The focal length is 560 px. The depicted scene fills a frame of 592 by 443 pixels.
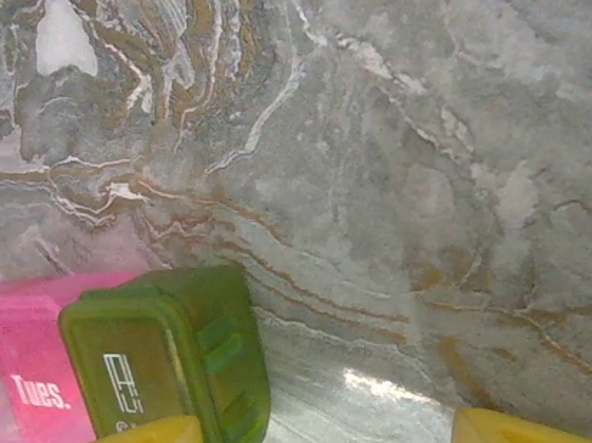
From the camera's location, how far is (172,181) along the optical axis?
0.392 ft

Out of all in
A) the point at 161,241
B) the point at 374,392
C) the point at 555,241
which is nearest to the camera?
the point at 555,241

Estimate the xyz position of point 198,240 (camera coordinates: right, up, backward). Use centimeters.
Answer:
(-2.0, -0.4, -11.9)

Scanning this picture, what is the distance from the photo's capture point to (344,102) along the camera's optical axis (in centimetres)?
9.4

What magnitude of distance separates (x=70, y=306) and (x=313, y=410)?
5.0 cm

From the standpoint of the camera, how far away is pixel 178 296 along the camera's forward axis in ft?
0.32

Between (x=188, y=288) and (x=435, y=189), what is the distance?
0.149 feet

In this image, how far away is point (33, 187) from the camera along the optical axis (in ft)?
0.48

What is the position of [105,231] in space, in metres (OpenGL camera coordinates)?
(-0.045, -0.002, -0.135)

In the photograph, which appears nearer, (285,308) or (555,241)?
(555,241)

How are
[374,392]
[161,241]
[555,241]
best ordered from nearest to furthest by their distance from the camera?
[555,241] → [374,392] → [161,241]

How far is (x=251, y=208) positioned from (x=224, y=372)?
0.03 meters

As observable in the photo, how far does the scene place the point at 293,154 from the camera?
0.335 feet

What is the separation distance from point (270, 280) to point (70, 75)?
0.07 m

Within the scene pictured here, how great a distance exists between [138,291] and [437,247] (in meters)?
0.05

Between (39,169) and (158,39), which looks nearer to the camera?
(158,39)

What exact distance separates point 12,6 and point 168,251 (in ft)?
0.24

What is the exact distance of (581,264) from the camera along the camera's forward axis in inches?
3.11

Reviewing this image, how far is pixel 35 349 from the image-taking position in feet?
0.38

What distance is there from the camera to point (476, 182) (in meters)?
0.09

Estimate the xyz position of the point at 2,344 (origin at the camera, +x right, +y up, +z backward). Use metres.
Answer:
(-0.061, -0.026, -0.119)

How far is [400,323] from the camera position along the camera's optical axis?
97 mm

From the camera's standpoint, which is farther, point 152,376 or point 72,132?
point 72,132
